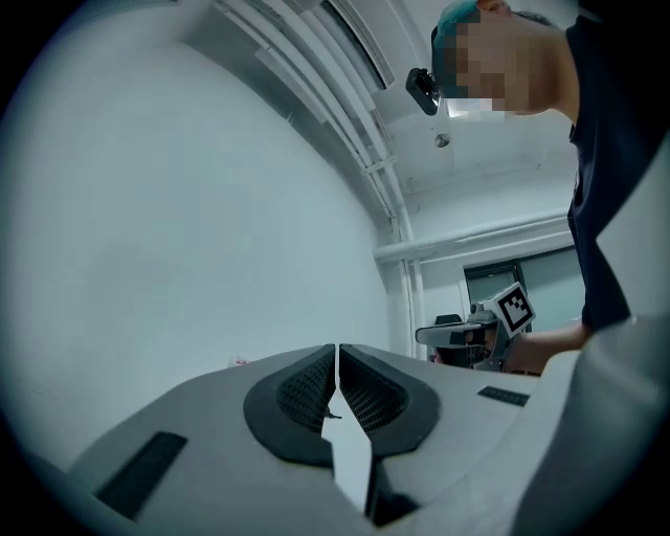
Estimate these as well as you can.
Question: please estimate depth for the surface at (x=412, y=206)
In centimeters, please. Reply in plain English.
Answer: The surface at (x=412, y=206) appears at a camera distance of 226.6 centimeters.

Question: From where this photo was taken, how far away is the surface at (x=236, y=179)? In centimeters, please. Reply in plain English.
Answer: The distance between the lens and the surface at (x=236, y=179) is 62.8 centimeters.

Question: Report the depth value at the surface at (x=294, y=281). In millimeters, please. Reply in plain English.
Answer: The surface at (x=294, y=281) has a depth from the camera of 868 millimeters.

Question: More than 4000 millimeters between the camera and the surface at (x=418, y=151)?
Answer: no

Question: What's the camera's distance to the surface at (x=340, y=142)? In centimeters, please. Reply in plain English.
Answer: The z-distance from the camera to the surface at (x=340, y=142) is 163.2 centimeters.

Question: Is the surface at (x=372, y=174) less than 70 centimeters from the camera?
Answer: no

